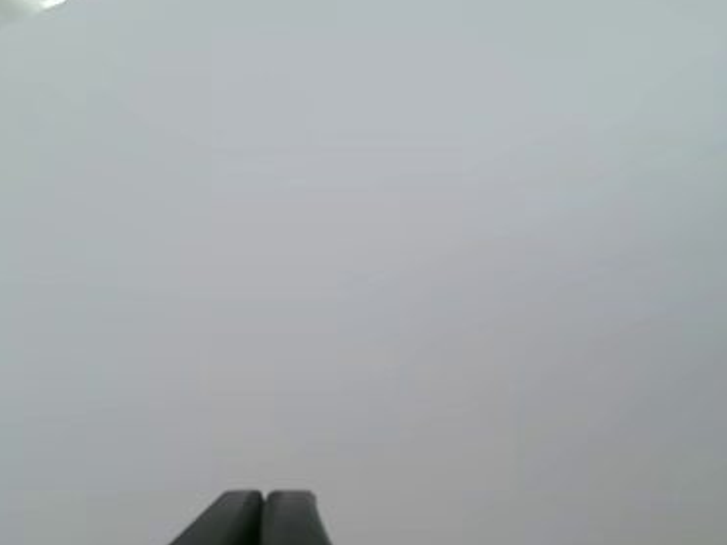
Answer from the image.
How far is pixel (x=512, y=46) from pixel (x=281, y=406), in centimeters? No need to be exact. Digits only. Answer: 28
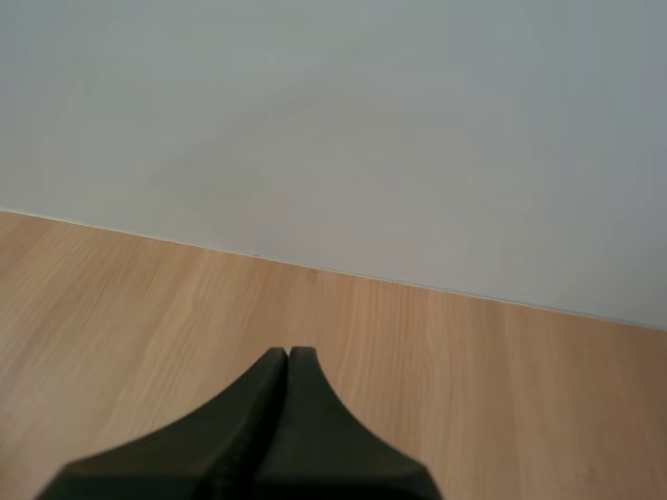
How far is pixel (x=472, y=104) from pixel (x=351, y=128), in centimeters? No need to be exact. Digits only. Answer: 9
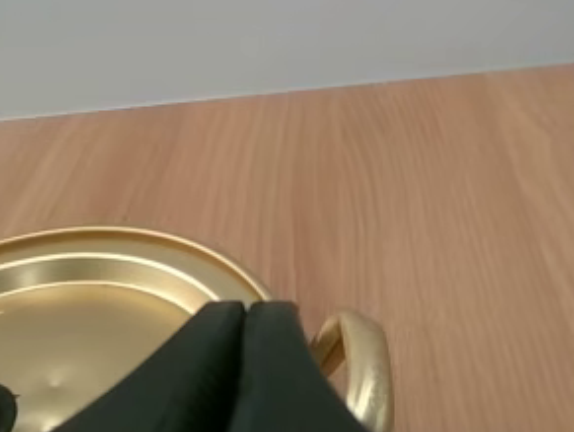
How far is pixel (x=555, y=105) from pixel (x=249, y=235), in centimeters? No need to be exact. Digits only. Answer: 20
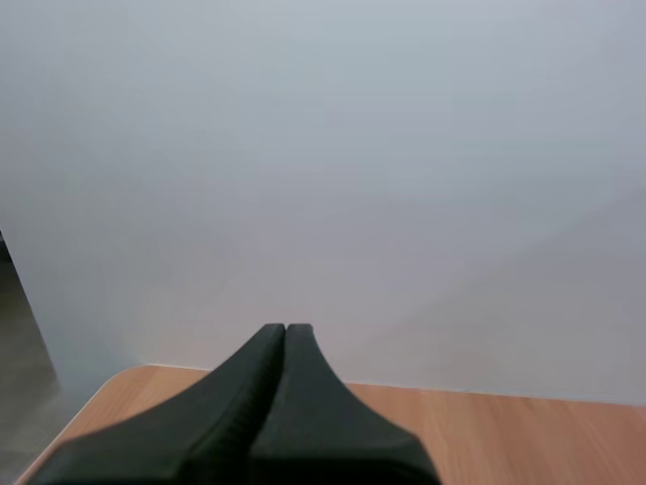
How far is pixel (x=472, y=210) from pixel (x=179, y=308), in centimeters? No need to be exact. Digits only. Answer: 38
